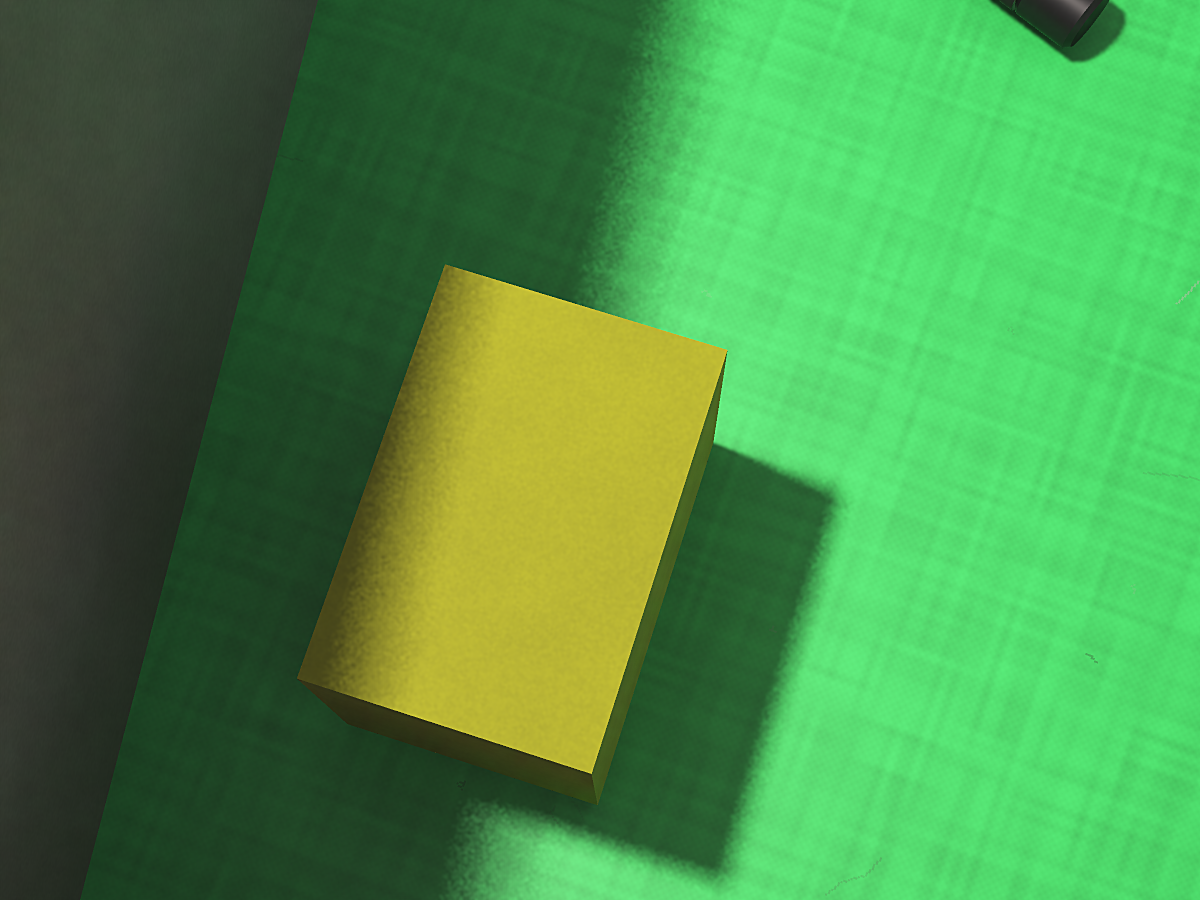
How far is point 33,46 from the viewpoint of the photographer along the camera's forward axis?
239 millimetres

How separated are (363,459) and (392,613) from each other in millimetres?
64

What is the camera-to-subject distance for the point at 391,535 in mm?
291

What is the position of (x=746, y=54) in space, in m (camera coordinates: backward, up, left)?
(-0.364, 0.068, -0.025)

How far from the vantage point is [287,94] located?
360 mm

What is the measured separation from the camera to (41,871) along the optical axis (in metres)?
0.31

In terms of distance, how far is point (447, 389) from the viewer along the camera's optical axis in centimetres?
29.6

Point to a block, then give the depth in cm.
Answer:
[517, 533], 29.1 cm

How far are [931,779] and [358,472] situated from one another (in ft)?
0.34

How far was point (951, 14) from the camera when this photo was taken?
36.6 cm

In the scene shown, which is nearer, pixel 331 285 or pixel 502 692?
pixel 502 692

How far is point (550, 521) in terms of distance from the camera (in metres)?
0.29

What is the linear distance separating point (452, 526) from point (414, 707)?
0.03 m

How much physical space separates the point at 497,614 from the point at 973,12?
0.15 metres

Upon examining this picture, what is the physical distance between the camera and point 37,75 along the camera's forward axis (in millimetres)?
242

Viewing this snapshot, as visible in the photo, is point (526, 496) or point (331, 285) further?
point (331, 285)

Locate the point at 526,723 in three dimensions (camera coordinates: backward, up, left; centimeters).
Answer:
(-28.4, -3.7, 1.0)
